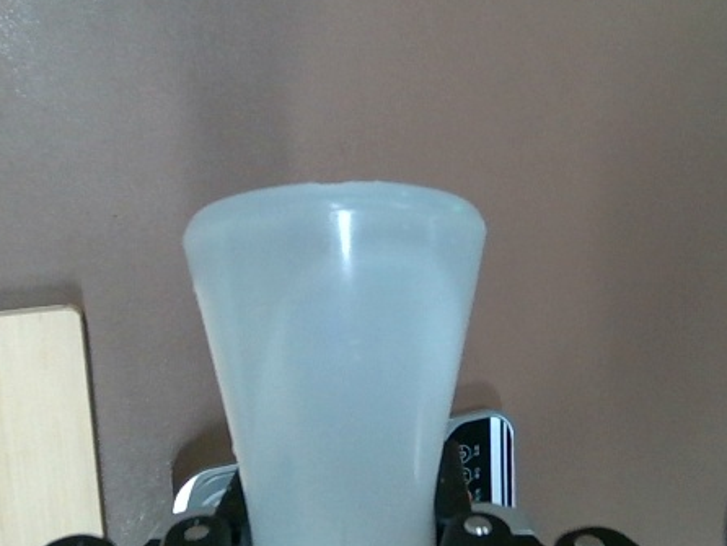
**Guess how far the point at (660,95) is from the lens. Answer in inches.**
16.8 inches.

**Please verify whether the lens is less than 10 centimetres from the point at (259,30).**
No.

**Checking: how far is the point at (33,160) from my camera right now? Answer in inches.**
11.9 inches.

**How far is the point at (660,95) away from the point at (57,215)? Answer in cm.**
38.7 centimetres.

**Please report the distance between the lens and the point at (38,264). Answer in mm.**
310 millimetres.

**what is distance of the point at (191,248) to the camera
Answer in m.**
0.138 metres.

